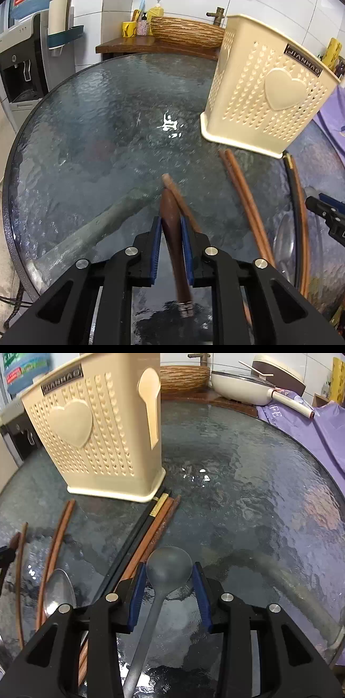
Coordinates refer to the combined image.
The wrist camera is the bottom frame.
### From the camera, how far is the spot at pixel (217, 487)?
19.0cm.

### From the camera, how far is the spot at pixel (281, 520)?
16.1cm.

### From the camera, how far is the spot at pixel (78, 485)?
18.2cm.

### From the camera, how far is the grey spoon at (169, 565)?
12.0cm.

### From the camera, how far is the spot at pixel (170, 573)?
11.7cm.

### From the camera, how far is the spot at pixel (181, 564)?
12.1cm.

